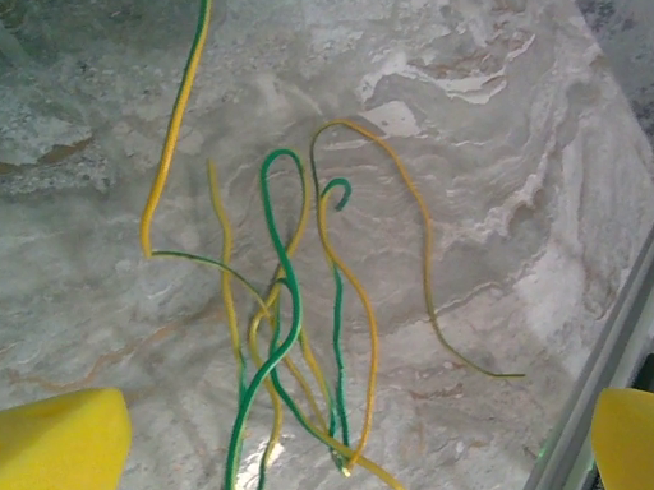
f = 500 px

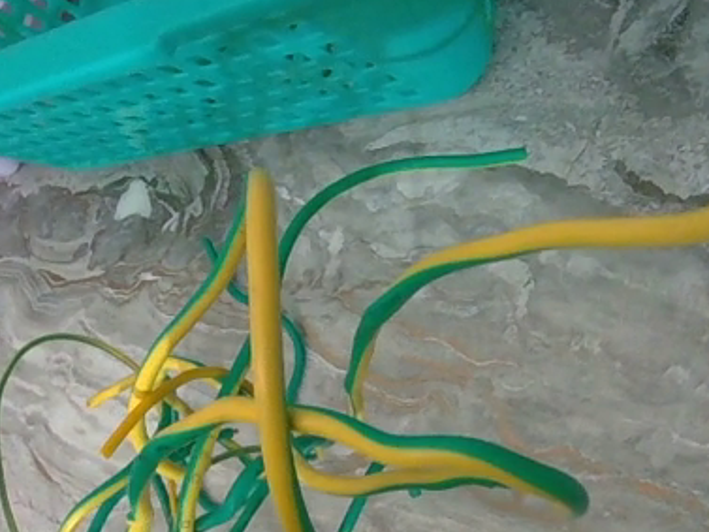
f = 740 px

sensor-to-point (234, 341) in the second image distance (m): 0.249
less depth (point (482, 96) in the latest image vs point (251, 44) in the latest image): point (251, 44) in the latest image
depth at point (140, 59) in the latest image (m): 0.151
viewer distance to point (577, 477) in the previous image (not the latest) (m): 0.297
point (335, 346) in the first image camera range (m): 0.222
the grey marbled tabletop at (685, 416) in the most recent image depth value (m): 0.173
